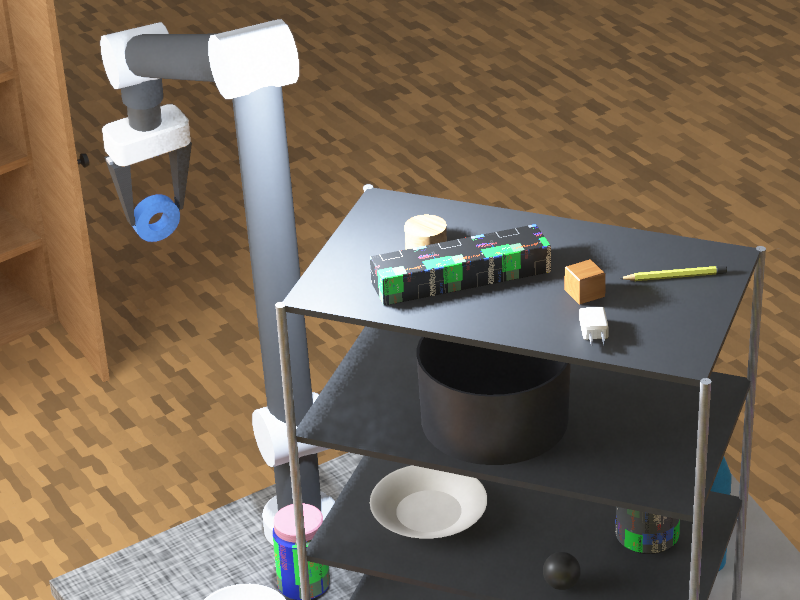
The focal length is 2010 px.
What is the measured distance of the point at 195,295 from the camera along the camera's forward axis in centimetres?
428.6

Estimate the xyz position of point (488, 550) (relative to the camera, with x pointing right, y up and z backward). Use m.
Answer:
(0.103, -0.292, -2.345)

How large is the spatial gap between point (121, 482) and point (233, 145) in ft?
4.206

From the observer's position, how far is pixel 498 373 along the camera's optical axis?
7.628ft

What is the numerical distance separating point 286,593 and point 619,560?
0.468 meters

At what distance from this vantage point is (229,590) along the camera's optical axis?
2552 millimetres

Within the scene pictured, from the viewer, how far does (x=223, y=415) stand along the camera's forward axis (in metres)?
3.927

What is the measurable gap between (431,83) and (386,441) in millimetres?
2899

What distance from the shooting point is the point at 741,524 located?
95.36 inches

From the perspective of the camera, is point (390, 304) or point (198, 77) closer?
point (390, 304)

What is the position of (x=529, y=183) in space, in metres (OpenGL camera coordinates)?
(0.298, 0.268, -4.620)

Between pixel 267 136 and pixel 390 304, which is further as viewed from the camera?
pixel 267 136

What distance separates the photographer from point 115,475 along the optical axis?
12.414 feet

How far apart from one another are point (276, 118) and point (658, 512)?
636 mm

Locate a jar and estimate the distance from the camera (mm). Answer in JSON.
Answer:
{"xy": [289, 553], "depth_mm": 2513}

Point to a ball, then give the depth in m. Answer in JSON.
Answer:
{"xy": [561, 570], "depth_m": 2.257}

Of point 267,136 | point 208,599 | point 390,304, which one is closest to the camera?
point 390,304

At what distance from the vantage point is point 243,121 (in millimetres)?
2328

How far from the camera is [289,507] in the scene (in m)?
2.541
